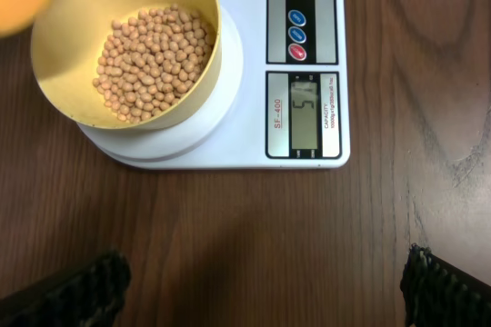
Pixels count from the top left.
The scale near <268, 123>: nearer than 20 centimeters to the end effector's fingertips? (Y/N)

Y

how far is the yellow bowl near <72, 28> away from the gripper tips
Reply in plain English.

Straight-line range from the fingertips to the yellow bowl near <72, 28>: 20.5 centimeters.

